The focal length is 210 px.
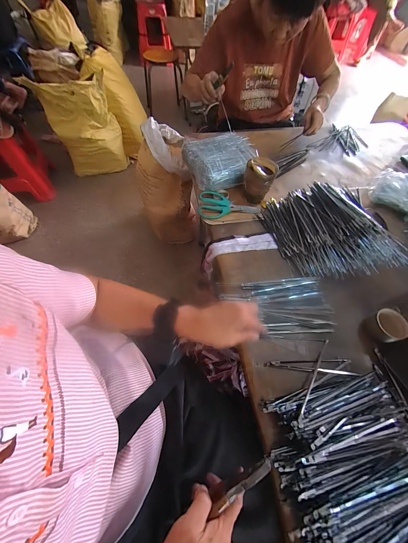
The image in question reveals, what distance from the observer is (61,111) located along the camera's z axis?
4.003 ft

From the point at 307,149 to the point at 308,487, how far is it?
991mm

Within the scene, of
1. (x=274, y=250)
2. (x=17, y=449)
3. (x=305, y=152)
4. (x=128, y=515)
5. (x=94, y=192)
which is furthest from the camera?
(x=94, y=192)

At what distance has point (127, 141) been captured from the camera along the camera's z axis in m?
1.68

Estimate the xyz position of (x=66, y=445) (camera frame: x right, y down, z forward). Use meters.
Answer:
(-0.132, 0.168, 0.205)

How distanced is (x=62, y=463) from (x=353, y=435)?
0.41 metres

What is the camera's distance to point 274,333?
1.486 feet

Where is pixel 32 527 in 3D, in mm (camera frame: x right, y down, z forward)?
(-132, 199, 164)

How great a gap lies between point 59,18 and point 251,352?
267.8cm

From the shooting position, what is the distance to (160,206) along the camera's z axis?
114.0 centimetres

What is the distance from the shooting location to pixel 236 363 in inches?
33.50

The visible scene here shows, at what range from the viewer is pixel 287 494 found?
32.9 centimetres

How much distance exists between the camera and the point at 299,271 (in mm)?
534

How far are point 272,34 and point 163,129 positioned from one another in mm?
620

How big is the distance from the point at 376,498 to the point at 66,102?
180.8 cm

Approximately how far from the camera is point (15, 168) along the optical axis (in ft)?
4.23

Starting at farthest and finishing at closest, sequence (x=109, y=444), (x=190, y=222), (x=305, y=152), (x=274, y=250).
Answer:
(x=190, y=222)
(x=305, y=152)
(x=274, y=250)
(x=109, y=444)

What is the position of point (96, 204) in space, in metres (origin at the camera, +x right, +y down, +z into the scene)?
(-0.792, -0.490, 1.556)

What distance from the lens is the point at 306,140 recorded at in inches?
33.33

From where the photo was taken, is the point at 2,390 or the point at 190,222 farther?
the point at 190,222

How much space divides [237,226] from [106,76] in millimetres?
1512

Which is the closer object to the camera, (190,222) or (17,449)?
(17,449)

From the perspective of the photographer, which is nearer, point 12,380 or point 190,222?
point 12,380
